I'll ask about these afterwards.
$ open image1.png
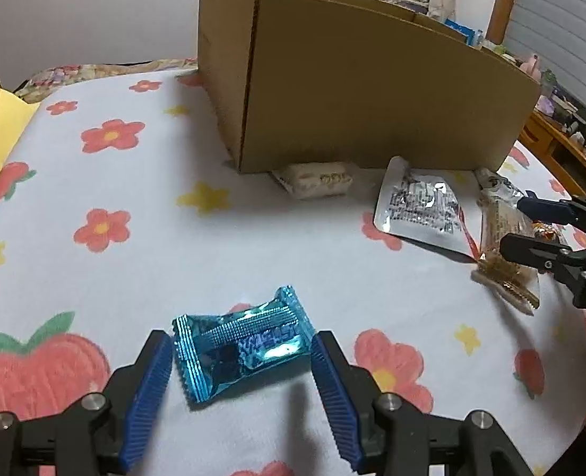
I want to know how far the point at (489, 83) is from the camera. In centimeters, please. 21.3
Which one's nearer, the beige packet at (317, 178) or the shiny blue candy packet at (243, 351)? shiny blue candy packet
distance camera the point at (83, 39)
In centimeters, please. 137.0
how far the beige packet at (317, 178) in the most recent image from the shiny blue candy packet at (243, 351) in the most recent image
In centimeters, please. 12.5
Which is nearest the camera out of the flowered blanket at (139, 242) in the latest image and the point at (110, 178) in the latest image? flowered blanket at (139, 242) in the latest image
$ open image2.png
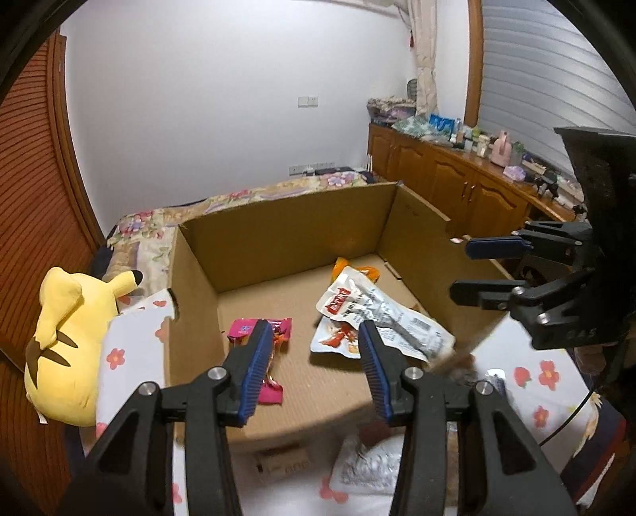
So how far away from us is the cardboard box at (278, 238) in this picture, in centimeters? 31.7
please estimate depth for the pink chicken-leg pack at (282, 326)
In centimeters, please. 28.7
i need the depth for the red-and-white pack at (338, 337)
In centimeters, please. 26.4
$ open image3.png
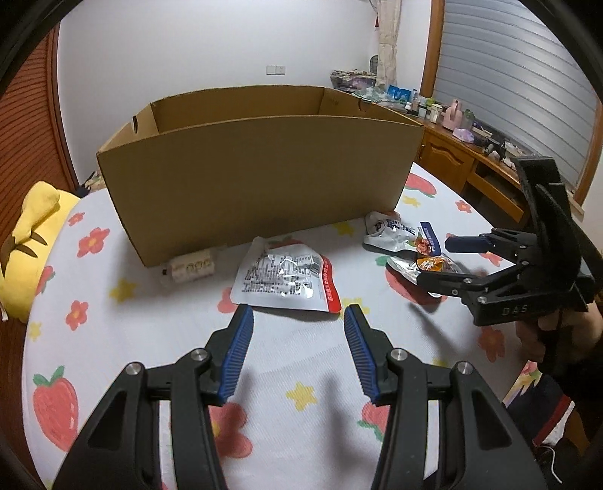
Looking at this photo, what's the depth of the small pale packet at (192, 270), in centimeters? 18.3
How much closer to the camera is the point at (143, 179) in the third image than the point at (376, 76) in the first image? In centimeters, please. 5.4
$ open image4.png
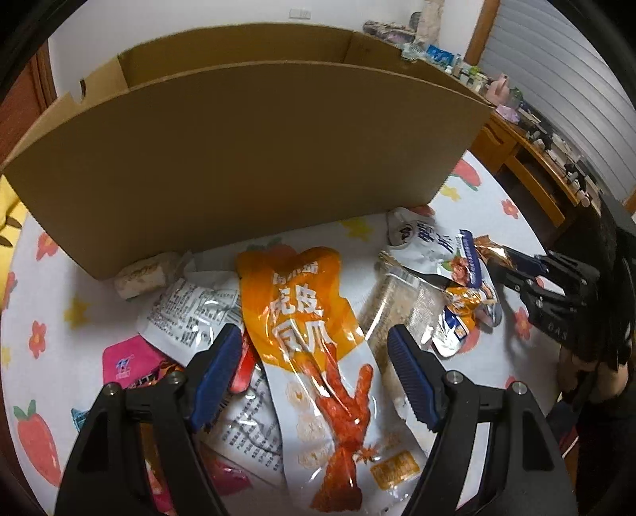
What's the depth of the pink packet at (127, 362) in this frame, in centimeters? 10.8
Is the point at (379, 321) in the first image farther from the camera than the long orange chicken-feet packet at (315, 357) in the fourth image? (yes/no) Yes
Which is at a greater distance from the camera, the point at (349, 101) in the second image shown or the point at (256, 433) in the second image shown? point at (349, 101) in the second image shown
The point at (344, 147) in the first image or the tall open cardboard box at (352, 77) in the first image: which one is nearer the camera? tall open cardboard box at (352, 77) in the first image
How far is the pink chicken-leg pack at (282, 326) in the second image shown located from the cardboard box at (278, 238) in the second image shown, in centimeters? 11.4
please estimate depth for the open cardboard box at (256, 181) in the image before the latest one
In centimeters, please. 17.8
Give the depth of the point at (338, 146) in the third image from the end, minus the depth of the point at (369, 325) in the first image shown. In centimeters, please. 185.1
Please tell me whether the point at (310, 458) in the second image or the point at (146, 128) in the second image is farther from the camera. point at (146, 128) in the second image
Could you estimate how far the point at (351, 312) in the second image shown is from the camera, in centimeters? 28.3
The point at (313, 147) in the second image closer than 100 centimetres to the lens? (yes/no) No
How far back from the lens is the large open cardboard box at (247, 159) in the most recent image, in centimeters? 10.6
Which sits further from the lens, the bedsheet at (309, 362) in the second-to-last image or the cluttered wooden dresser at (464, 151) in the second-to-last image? cluttered wooden dresser
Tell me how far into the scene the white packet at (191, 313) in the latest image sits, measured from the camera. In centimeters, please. 11.5
